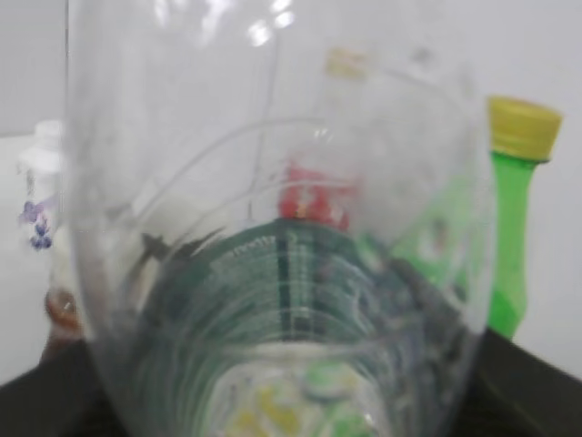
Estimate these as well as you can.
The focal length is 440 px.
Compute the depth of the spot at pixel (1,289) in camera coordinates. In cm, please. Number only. 30.9
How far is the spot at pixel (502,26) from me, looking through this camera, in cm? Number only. 32.1
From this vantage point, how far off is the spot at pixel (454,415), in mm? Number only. 78
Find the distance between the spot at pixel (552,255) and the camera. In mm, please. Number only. 324
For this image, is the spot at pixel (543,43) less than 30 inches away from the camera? yes
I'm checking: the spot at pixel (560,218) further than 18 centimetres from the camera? yes
